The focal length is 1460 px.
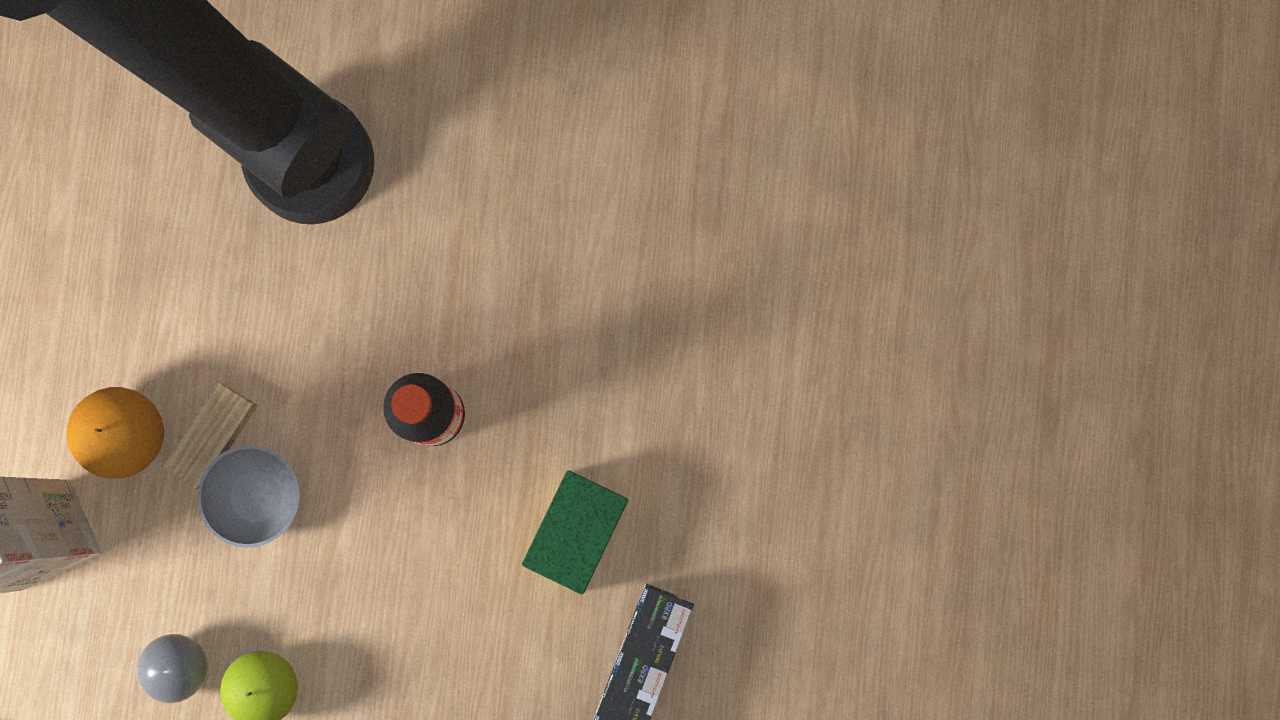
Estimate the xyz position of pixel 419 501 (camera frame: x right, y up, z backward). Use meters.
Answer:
(-0.190, -0.122, -1.263)

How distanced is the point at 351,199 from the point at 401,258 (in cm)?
6.7

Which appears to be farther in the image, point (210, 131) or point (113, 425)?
point (113, 425)

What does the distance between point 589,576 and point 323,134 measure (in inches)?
16.42

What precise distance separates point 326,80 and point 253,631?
0.485 meters

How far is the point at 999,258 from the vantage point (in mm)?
1288

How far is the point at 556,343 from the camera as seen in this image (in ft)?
4.191

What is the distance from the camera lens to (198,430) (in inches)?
49.13

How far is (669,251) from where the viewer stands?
128.6 cm

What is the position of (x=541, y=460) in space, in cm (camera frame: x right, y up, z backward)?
(-8.5, -8.7, -126.7)

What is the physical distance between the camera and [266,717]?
1.196 meters

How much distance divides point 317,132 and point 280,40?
0.236 meters

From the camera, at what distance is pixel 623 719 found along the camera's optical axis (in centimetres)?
120.8

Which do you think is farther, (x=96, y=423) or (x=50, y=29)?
(x=50, y=29)

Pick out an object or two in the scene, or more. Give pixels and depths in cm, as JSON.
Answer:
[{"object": "block", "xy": [210, 433], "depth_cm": 124.8}, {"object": "sponge", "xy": [575, 532], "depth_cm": 122.1}]

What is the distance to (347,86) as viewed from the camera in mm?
1299

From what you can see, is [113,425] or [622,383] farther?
[622,383]

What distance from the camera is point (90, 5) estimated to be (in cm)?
75.1
